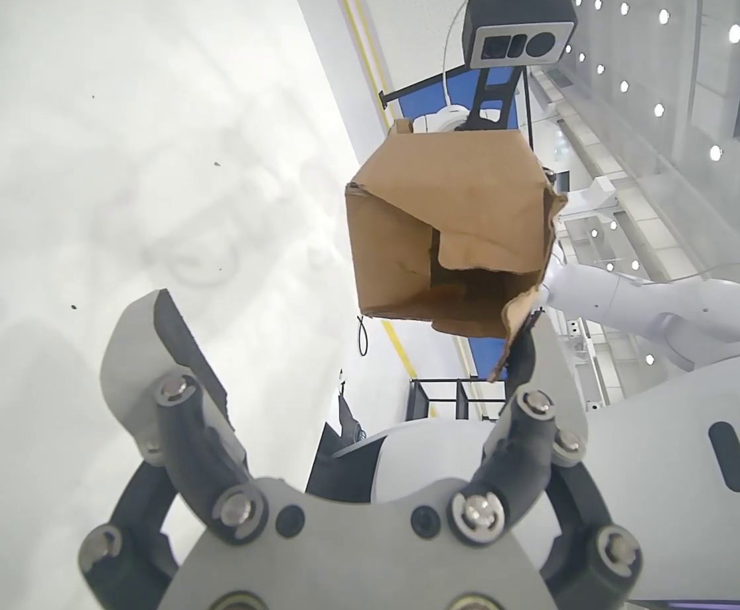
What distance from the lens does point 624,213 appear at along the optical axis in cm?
504.5

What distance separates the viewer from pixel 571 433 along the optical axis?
7.6 centimetres

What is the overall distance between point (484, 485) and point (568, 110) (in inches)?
296.74

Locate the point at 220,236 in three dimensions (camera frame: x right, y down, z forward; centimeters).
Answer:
(-14.6, -6.7, 30.3)

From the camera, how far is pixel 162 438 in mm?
67

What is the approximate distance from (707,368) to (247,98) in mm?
636

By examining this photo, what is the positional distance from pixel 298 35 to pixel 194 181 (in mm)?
365

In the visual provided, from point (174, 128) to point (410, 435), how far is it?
21.56 inches

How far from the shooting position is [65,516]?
0.168 metres

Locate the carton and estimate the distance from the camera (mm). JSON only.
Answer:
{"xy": [461, 207], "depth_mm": 127}

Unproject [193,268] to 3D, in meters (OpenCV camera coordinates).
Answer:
(-0.155, -0.032, 0.273)

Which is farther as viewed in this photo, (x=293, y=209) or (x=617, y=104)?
(x=617, y=104)

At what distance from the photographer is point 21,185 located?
0.538ft

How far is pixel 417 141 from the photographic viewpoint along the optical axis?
0.176 m

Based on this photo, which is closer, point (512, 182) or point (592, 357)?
point (512, 182)

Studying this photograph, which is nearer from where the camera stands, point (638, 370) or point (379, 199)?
point (379, 199)

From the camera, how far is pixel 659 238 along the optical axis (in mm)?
4530

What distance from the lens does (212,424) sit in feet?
0.242
